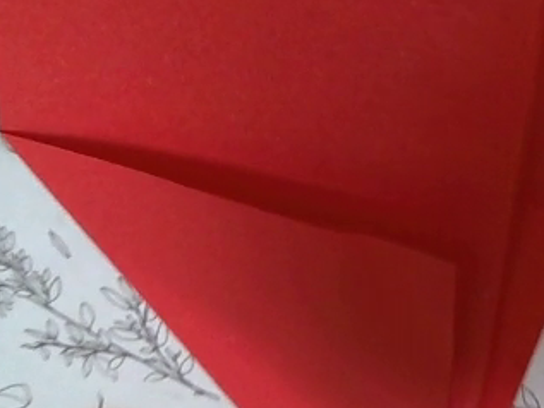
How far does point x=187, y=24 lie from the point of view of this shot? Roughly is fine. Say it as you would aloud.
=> four inches
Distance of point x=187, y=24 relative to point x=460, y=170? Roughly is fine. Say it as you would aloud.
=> two inches
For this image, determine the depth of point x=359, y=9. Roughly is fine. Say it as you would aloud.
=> four inches
